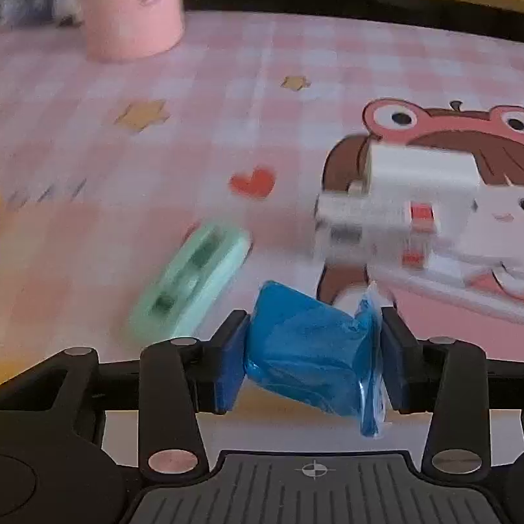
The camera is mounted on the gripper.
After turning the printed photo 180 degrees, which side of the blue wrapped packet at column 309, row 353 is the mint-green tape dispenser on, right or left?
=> right
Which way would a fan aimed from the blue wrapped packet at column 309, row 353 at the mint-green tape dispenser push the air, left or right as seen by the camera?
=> left
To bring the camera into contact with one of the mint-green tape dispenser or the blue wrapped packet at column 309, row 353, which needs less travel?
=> the blue wrapped packet
